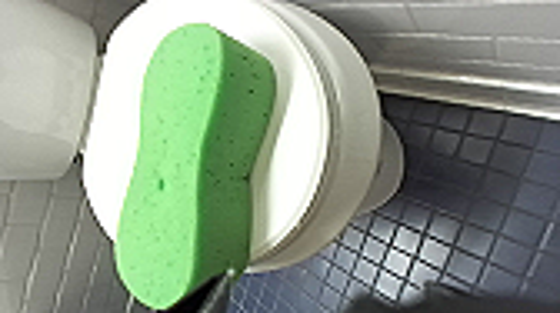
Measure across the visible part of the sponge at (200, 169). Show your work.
Actual size ≈ 9.9 cm
Edges: (139, 159), (247, 177)
Size in pixels = √((247 − 139)² + (177 − 159)²) = 109 px
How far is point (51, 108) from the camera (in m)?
0.48
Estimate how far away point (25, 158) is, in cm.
51.7
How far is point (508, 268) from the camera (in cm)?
49.1
